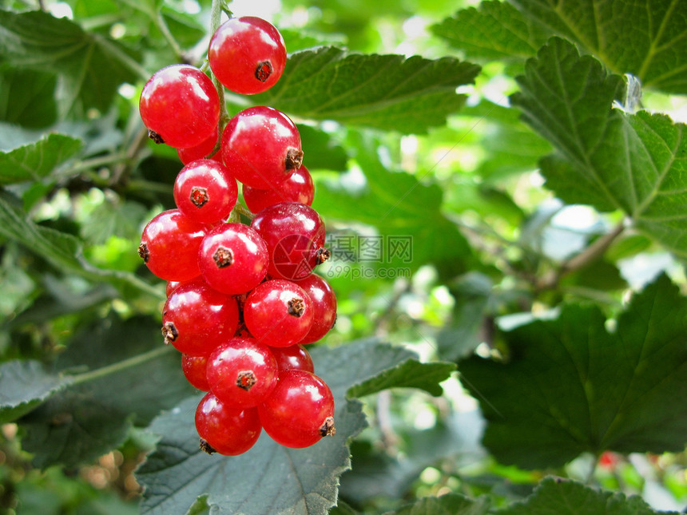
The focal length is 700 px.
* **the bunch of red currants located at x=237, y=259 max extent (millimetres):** 46
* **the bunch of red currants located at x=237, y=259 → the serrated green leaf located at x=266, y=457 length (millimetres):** 33
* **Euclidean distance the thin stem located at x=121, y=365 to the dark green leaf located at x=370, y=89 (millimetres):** 60
